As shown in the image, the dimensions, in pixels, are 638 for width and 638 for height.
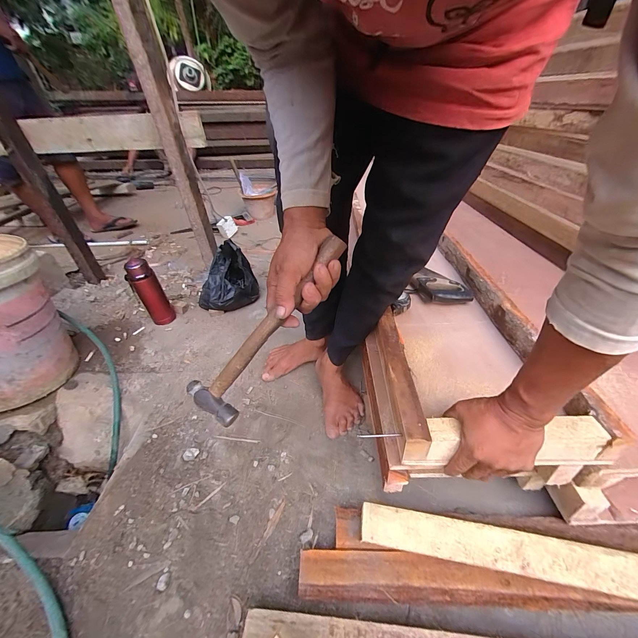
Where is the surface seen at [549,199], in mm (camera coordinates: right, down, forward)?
(753, -390, 942)

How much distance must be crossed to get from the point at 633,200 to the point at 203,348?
957 millimetres

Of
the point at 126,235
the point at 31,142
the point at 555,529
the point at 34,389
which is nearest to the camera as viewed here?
the point at 555,529

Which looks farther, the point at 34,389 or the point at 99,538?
the point at 34,389

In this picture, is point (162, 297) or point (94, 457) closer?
point (94, 457)

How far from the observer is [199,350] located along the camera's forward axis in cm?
92.3

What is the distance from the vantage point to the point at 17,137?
93.6 centimetres

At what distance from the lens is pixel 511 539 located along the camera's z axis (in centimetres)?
44.9

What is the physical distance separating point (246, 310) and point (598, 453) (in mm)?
968

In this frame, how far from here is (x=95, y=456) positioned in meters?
0.791

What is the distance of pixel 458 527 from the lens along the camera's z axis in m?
0.463

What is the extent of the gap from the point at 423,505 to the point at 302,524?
23.4 centimetres

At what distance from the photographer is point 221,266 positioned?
1.089m

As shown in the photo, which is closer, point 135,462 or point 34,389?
point 135,462

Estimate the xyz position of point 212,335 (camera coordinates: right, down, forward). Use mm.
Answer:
(-363, 56, 979)

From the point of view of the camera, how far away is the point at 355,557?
47.2cm

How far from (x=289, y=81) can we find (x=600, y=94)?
2.959ft

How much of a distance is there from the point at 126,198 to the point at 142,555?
8.086ft

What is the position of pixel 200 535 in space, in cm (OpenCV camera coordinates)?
(-21.9, 40.0, 53.2)

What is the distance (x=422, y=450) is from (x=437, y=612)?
0.264m

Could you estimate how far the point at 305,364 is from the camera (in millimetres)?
841

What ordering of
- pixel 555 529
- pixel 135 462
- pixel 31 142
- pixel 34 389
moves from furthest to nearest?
pixel 31 142 → pixel 34 389 → pixel 135 462 → pixel 555 529

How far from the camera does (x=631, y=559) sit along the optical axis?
42.4 centimetres
